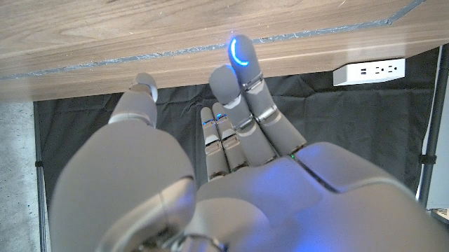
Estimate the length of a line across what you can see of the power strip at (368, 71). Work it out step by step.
True span ~ 5.1 cm
Opposite edges: (368, 62), (370, 82)
Span in the image = sqrt((370 - 368)**2 + (82 - 62)**2) = 20 px
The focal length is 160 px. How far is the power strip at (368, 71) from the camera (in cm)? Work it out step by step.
Distance from the camera = focal length * true span / span in the image = 160 * 5.1 / 20 = 40.8 cm
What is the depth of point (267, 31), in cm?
24.4
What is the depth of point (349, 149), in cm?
53.4
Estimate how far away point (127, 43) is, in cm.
25.0
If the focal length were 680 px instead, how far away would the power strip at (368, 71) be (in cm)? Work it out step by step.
Distance from the camera = focal length * true span / span in the image = 680 * 5.1 / 20 = 173.4 cm
